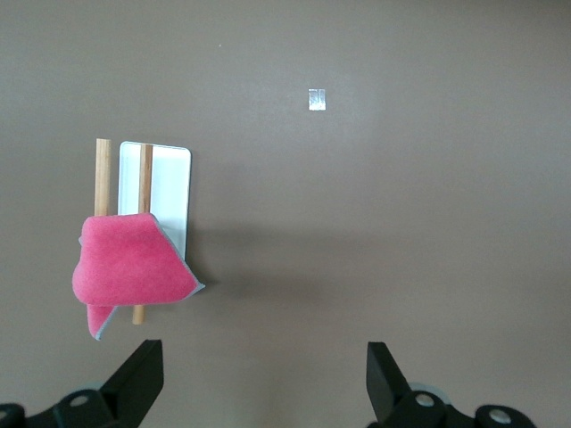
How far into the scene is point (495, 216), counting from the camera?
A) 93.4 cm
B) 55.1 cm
B) 55.1 cm
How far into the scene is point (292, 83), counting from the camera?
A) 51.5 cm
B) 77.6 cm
A) 51.5 cm
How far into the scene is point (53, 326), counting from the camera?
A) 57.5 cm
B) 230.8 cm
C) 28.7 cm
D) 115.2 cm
A) 57.5 cm
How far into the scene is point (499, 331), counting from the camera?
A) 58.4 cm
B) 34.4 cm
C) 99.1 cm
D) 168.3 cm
A) 58.4 cm
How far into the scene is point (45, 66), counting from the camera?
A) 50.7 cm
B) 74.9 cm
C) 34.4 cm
A) 50.7 cm
